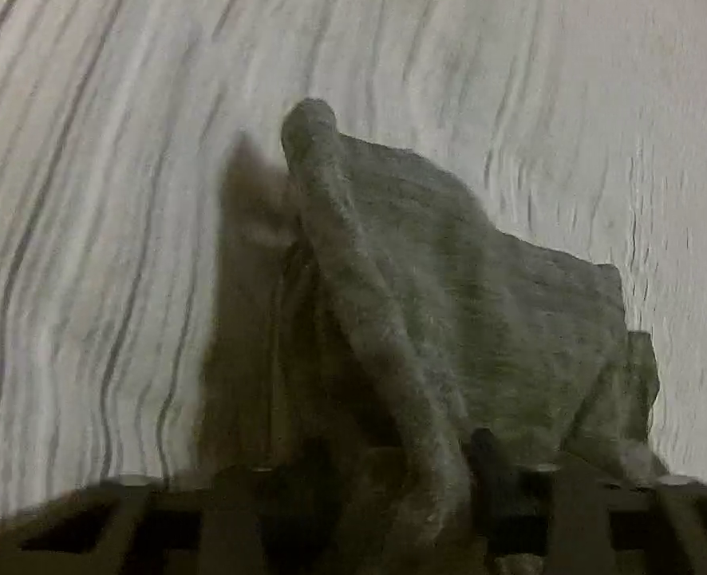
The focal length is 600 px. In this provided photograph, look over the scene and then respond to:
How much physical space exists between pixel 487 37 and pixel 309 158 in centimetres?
15.9

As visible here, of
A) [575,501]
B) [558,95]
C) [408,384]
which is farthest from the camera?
[558,95]

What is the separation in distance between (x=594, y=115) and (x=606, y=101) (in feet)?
0.110

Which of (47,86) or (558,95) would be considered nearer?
(47,86)

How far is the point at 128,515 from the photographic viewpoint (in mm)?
83

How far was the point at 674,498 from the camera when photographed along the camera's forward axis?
81 mm

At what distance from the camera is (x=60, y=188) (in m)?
0.107

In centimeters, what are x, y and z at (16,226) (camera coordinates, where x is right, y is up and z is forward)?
(-6.5, 1.2, 10.0)

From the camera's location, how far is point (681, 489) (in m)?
0.084

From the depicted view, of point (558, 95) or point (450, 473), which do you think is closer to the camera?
point (450, 473)

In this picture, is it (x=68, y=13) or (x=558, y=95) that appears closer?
(x=68, y=13)

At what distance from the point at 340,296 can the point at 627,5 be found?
479 millimetres

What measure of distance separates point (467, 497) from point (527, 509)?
14 millimetres

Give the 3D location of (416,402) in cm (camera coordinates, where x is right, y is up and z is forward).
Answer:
(1.2, -2.2, 11.1)

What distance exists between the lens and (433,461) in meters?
0.105

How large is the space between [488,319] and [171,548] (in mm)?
112

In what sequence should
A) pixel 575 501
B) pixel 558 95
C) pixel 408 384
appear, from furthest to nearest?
1. pixel 558 95
2. pixel 408 384
3. pixel 575 501

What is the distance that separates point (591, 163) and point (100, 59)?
0.278m

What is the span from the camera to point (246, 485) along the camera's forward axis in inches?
3.86

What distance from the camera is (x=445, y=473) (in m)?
0.104

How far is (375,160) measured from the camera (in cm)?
15.0

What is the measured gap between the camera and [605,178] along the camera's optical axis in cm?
32.9

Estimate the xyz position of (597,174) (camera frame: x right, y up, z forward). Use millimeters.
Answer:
(140, 67, 318)
